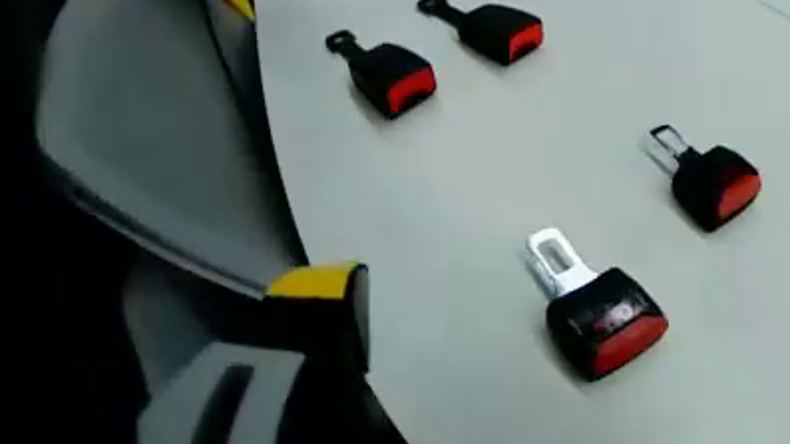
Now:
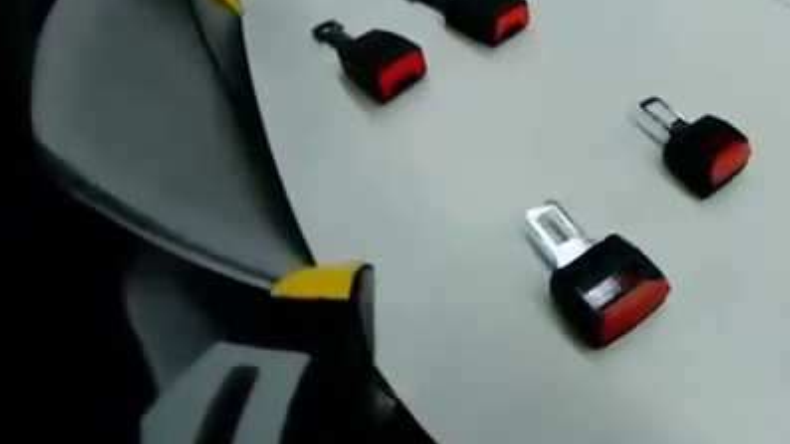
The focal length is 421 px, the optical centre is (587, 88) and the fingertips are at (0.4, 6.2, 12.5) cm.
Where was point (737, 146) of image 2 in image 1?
[747, 179]
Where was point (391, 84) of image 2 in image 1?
[399, 100]
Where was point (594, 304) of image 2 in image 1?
[589, 337]
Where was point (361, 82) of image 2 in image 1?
[370, 96]
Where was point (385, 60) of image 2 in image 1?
[394, 76]
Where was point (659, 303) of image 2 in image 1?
[656, 339]
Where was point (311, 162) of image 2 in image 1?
[319, 176]
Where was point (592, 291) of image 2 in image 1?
[588, 324]
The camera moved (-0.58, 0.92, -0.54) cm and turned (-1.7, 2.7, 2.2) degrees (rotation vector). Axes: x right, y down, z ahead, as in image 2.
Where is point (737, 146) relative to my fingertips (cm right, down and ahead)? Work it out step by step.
In image 1: (747, 179)
Lens distortion: too large to triangulate
Depth ≈ 27.3 cm
Right of the camera ≈ 10.2 cm
Down from the camera ≈ 3.9 cm
Offset = (right, down, depth) - fingertips = (10.2, 3.9, 27.3) - (0.4, 6.2, 12.5) = (9.8, -2.3, 14.8) cm
Between the fingers? no
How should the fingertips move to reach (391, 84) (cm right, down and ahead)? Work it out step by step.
In image 1: (399, 100)
Lens distortion: too large to triangulate
Depth ≈ 29.7 cm
Right of the camera ≈ -15.0 cm
Down from the camera ≈ -0.3 cm
Offset = (right, down, depth) - fingertips = (-15.0, -0.3, 29.7) - (0.4, 6.2, 12.5) = (-15.4, -6.5, 17.2) cm
Between the fingers? no
